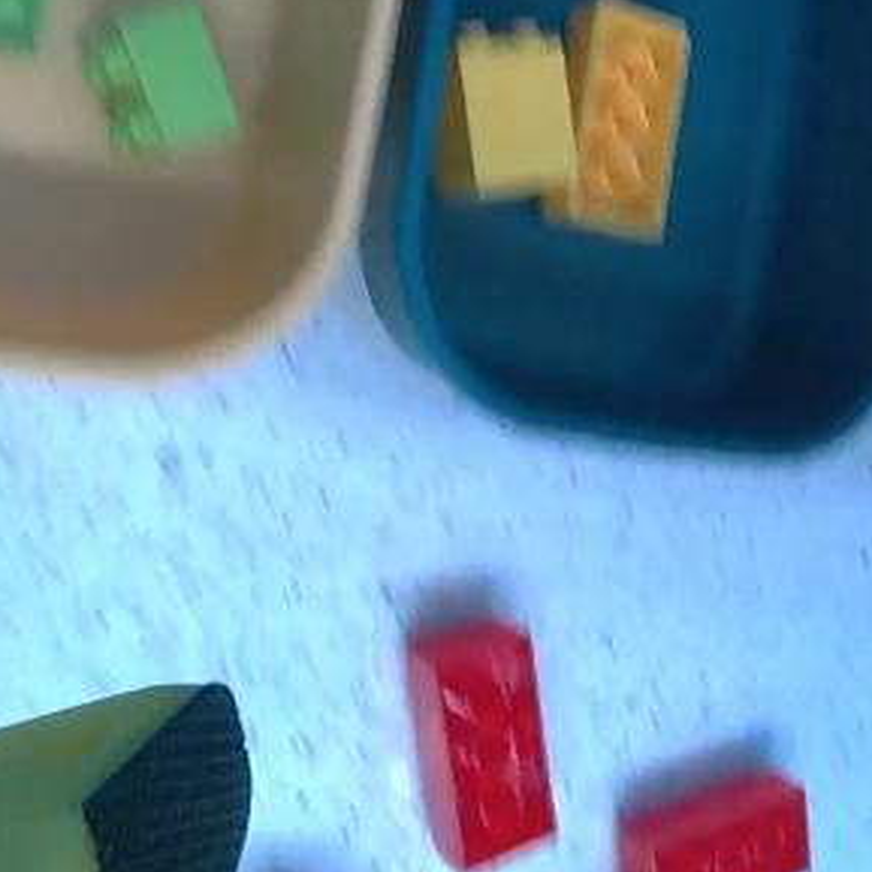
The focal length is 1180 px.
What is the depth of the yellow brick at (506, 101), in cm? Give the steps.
Physical span ≈ 4.3 cm
Edge pixels: (506, 37), (506, 197)
Span in the image = 197 − 37 = 160 px
Distance from the camera = focal length × physical span ÷ span in the image = 1180 × 4.3 ÷ 160 = 31.7 cm
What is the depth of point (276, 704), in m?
0.321
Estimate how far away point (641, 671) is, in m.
0.386
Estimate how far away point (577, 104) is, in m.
0.345
